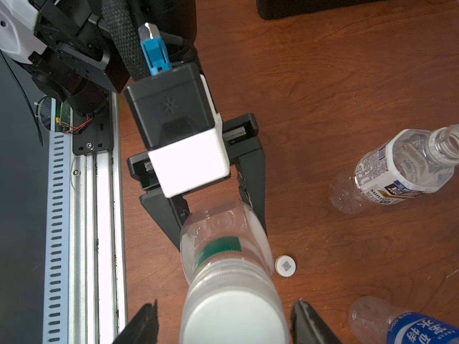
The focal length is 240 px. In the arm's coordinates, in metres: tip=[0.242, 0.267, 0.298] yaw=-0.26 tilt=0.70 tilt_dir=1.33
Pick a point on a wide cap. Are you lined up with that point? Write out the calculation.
Wide cap: pixel (235, 341)
Where the gripper would land if it went straight down: (228, 318)
Offset right in the picture: about 0.003 m
Offset up in the picture: about -0.003 m
Picture right, in the arm's axes = (cos(yaw), sin(yaw)) = (cos(-0.26), sin(-0.26)) = (0.966, -0.257)
Picture up, in the arm's axes = (-sin(yaw), cos(yaw)) = (0.257, 0.966)
Move = offset right * picture right + offset up * picture up = 0.003 * (0.966, -0.257) + (-0.003) * (0.257, 0.966) = (0.002, -0.004) m
Goal = tip + move = (0.242, 0.267) + (0.002, -0.004) = (0.244, 0.263) m
Length of the move = sqrt(0.002^2 + (-0.004)^2) = 0.004 m
Lined up (within 0.02 m)? 0.004 < 0.02, so yes
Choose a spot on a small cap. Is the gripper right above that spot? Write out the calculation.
Small cap: pixel (285, 266)
Where the gripper would land if it went straight down: (228, 318)
Offset right in the picture: about 0.087 m
Offset up in the picture: about -0.004 m
Picture right, in the arm's axes = (cos(yaw), sin(yaw)) = (cos(-0.26), sin(-0.26)) = (0.966, -0.257)
Picture up, in the arm's axes = (-sin(yaw), cos(yaw)) = (0.257, 0.966)
Move = offset right * picture right + offset up * picture up = 0.087 * (0.966, -0.257) + (-0.004) * (0.257, 0.966) = (0.083, -0.026) m
Goal = tip + move = (0.242, 0.267) + (0.083, -0.026) = (0.325, 0.241) m
Length of the move = sqrt(0.083^2 + (-0.026)^2) = 0.087 m
Lined up (within 0.02 m)? 0.087 >= 0.02, so no
